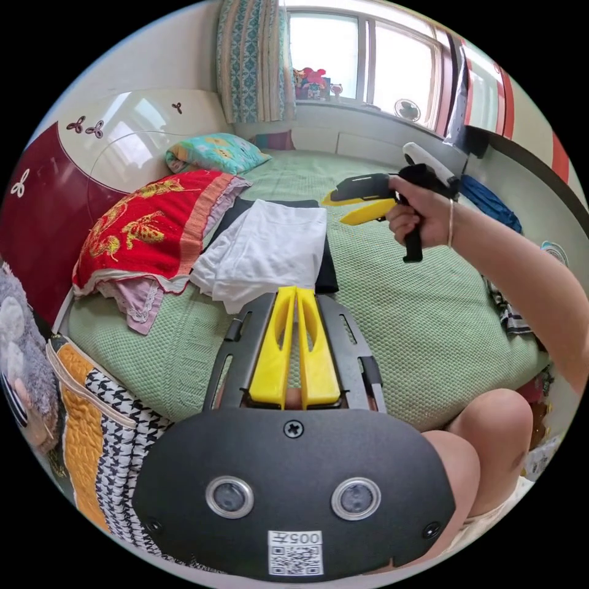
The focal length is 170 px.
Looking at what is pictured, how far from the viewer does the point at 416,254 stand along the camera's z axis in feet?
0.621

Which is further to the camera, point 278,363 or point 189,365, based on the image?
point 189,365

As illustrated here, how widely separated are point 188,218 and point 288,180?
43.8 centimetres

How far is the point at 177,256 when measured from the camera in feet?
0.951

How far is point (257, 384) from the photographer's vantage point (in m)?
0.065

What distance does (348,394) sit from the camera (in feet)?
0.201

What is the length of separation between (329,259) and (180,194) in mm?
398

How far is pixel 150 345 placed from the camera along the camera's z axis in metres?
0.200

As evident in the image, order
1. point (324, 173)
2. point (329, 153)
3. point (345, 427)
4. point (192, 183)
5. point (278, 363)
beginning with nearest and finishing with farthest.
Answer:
point (345, 427) → point (278, 363) → point (192, 183) → point (324, 173) → point (329, 153)

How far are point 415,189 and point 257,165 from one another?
862mm

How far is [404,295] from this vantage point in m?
0.268

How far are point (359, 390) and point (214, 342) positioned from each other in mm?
212

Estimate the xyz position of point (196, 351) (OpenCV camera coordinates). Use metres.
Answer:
(-0.138, 0.074, 0.208)

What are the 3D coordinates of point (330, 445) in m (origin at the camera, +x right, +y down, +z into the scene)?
(0.011, 0.046, 0.041)

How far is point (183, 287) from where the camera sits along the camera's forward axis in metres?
0.265

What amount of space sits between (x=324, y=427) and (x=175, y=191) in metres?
0.516

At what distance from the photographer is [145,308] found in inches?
8.77

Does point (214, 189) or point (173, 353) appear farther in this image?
point (214, 189)

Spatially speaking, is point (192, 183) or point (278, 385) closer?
point (278, 385)

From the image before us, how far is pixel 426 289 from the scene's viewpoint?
274 millimetres

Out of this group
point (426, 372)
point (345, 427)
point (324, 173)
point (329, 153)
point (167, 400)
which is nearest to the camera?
point (345, 427)

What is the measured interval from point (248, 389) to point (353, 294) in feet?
0.773

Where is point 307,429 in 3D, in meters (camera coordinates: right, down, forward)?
(0.003, 0.043, 0.046)
